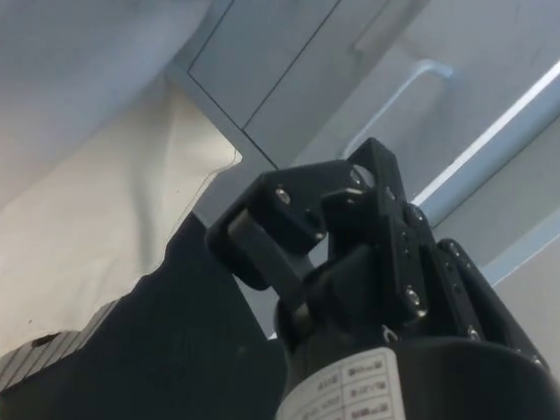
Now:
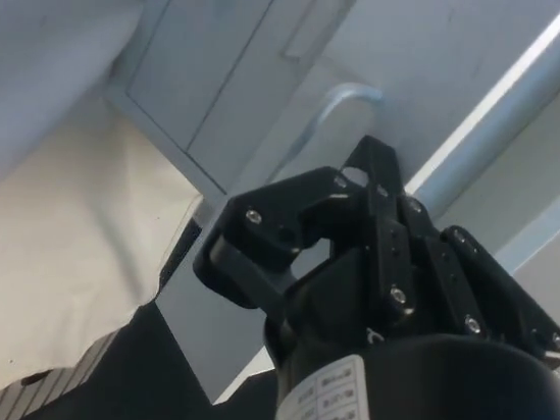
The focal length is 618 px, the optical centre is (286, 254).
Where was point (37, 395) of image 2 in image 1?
[40, 357]
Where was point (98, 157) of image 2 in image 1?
[147, 131]
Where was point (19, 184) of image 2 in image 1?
[81, 152]
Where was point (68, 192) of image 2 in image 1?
[116, 162]
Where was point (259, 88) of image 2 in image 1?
[320, 77]
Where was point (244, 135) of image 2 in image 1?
[301, 118]
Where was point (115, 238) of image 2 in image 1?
[142, 208]
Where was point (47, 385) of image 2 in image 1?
[51, 349]
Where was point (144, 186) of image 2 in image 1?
[176, 160]
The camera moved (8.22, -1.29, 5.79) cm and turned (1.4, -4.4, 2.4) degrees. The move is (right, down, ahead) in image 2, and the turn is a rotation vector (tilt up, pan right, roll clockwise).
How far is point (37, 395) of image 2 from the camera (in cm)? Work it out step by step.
Match in image 1: (40, 357)
Lens distortion: small
With the camera's turn undone = (40, 357) rotated by (-1.4, 4.4, -2.4) degrees = (97, 379)
Shift in x = 97 - 37 = 60 px
Pixels from centre = 97 - 286 = -189 px
Depth = (focal length * move right - pixels from centre * move ahead) / shift = (618 * 8.22 - (-189) * 5.79) / 60 = (5079.96 - (-1094.31)) / 60 = 6174.27 / 60 = 102.9 cm
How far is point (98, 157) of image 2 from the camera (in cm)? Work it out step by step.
Match in image 1: (147, 131)
Lens distortion: small
With the camera's turn undone = (147, 131) rotated by (-1.4, 4.4, -2.4) degrees = (192, 153)
Shift in x = 192 - 98 = 94 px
Pixels from centre = 192 - 286 = -94 px
Depth = (focal length * move right - pixels from centre * move ahead) / shift = (618 * 8.22 - (-94) * 5.79) / 94 = (5079.96 - (-544.26)) / 94 = 5624.22 / 94 = 59.8 cm
